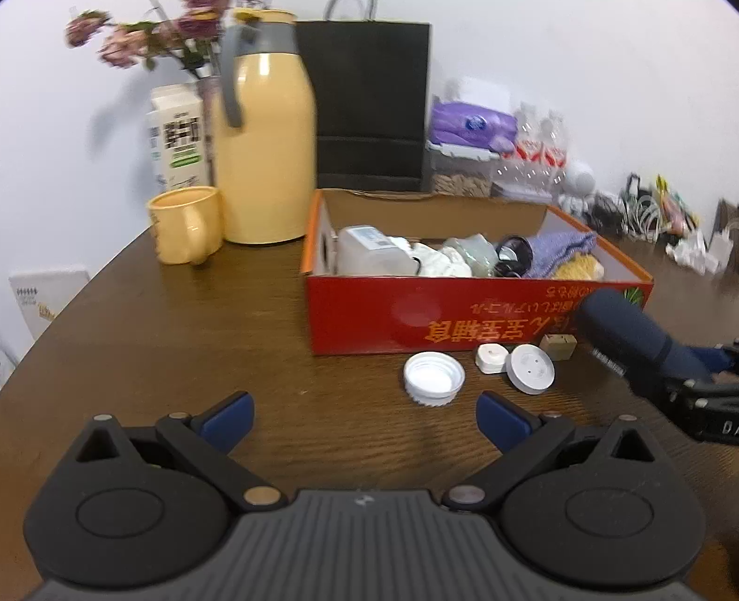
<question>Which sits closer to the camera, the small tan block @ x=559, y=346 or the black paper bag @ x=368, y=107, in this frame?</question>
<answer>the small tan block</answer>
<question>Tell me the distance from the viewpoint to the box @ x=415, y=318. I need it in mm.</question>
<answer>approximately 251 millimeters</answer>
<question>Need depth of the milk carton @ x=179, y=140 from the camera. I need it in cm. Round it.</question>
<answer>approximately 43 centimeters</answer>
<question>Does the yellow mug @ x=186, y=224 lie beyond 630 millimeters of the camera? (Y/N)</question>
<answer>N</answer>
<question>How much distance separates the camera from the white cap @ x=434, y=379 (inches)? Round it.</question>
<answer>approximately 9 inches</answer>
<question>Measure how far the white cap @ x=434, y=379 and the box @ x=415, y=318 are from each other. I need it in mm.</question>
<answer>approximately 47 millimeters</answer>
